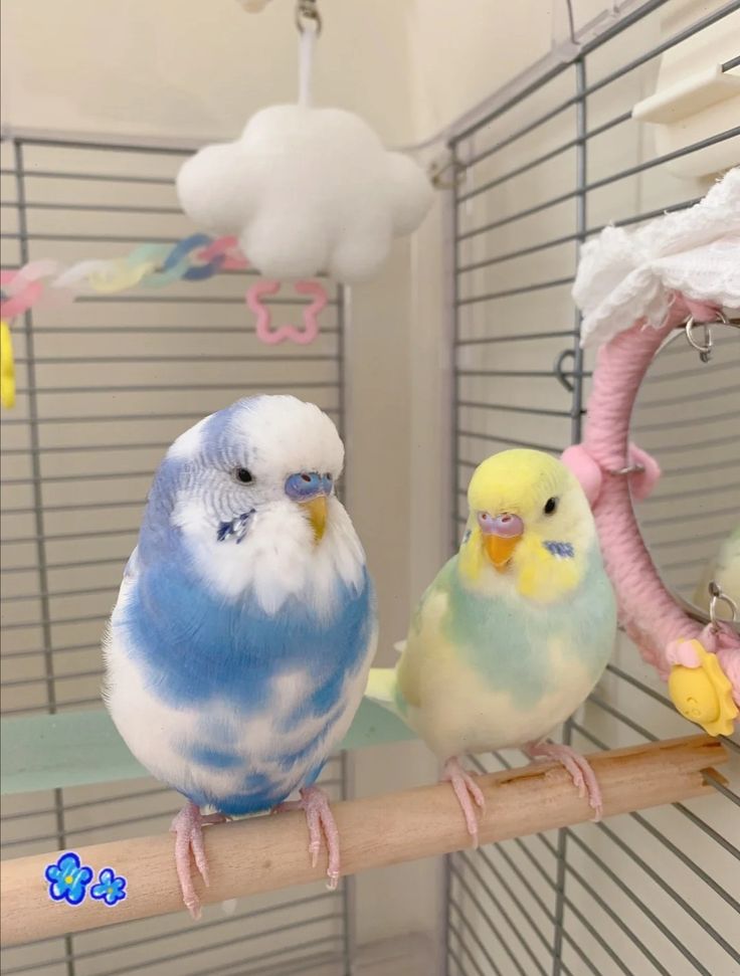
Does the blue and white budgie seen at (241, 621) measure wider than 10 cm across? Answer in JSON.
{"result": false}
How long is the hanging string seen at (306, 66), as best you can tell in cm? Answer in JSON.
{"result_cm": 2.8}
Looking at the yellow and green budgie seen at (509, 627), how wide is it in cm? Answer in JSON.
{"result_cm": 5.2}
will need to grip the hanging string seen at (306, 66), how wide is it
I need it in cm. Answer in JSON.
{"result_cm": 0.4}
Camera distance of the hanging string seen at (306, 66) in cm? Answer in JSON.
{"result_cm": 40.4}
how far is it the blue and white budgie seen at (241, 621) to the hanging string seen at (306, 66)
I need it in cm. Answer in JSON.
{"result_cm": 22.1}
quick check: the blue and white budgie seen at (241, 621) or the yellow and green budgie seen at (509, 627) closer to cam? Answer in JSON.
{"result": "blue and white budgie"}
